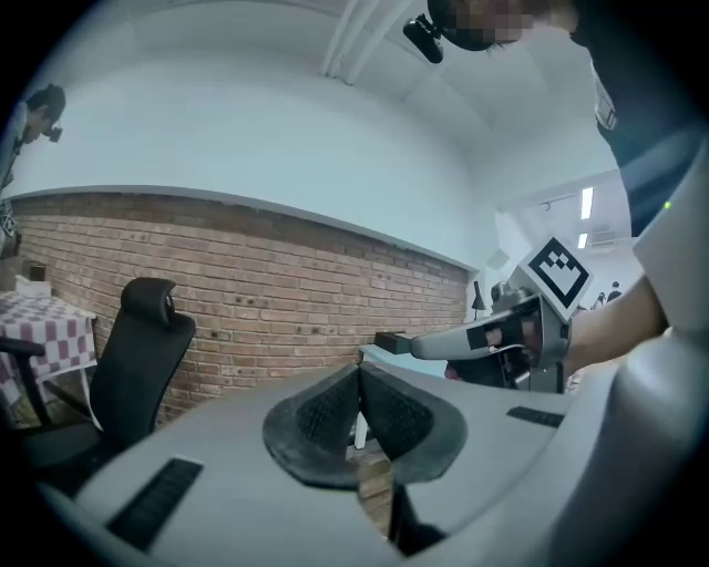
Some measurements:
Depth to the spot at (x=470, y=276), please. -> 155.8 centimeters
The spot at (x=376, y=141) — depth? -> 97.0 centimeters
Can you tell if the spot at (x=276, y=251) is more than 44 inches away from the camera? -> no
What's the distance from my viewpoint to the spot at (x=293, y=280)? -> 82.8 centimeters
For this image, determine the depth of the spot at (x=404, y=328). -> 114.1 centimeters
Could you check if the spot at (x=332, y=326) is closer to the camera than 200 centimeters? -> yes
